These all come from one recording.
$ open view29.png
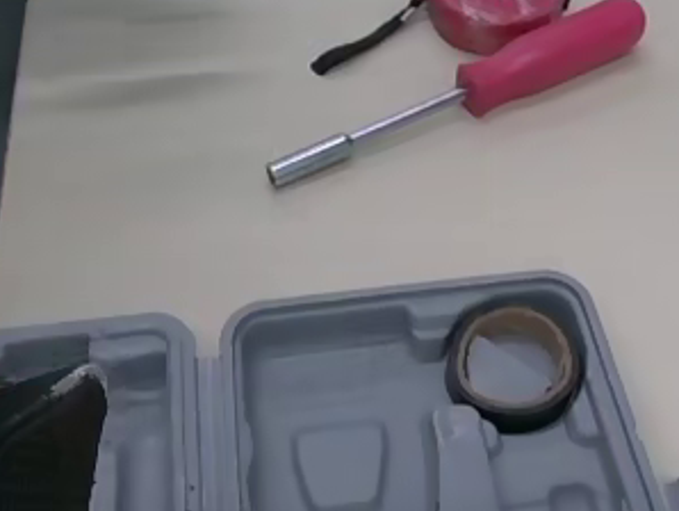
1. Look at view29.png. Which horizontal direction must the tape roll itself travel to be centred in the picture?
left
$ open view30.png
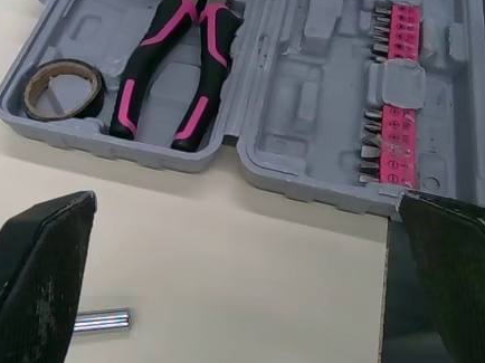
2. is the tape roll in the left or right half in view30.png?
left
